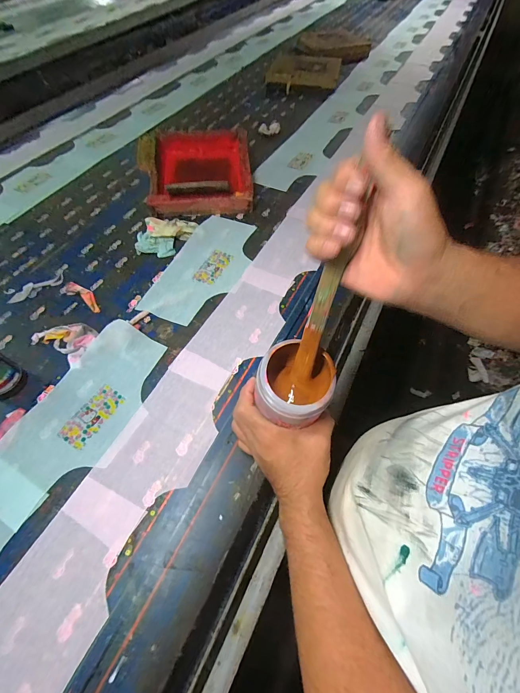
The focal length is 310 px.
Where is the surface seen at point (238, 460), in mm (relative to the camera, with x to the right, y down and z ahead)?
(-32, 170, 459)

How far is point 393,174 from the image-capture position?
0.751ft

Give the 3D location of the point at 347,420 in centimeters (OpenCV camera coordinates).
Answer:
(17.0, 14.4, 59.9)

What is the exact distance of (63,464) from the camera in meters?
0.454

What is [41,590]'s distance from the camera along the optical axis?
37.8cm

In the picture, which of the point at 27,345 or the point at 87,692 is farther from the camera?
the point at 27,345

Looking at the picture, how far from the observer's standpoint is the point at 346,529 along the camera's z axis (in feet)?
1.121

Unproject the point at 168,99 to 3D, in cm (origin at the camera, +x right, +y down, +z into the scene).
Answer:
(-37.2, -100.0, 124.8)

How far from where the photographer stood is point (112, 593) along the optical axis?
0.375 meters

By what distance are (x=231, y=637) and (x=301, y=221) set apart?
0.781 meters

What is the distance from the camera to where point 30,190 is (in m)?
0.850

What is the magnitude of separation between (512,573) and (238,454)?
33.2 cm

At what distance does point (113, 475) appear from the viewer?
0.444 metres

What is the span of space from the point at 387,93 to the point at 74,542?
1.620 meters

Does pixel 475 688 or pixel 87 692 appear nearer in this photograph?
pixel 475 688

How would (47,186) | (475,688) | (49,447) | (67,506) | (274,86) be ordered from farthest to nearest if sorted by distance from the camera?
(274,86) → (47,186) → (49,447) → (67,506) → (475,688)

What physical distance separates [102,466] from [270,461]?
0.258 metres

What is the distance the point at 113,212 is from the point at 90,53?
1465 mm

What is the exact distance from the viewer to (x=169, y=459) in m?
0.456

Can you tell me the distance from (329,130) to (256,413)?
107.4cm

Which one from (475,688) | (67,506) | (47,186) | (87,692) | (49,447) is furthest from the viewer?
(47,186)

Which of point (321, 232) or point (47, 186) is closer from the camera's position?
point (321, 232)

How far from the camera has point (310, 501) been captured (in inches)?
13.75
